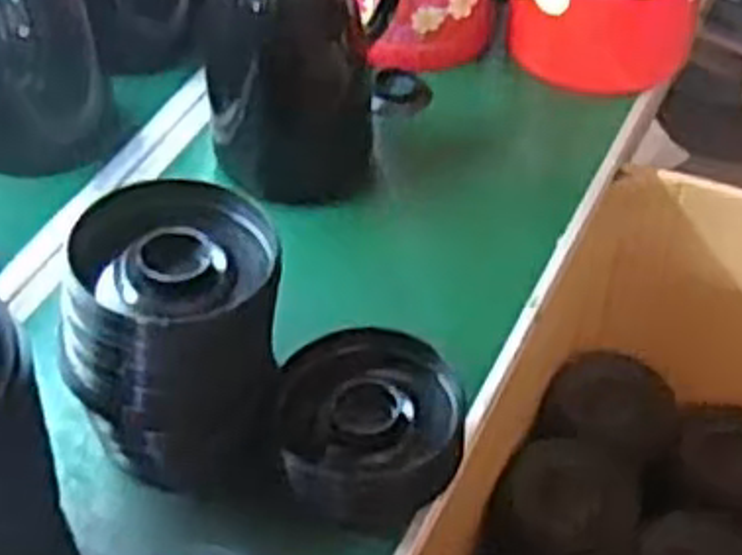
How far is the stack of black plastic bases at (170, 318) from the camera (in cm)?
73.8
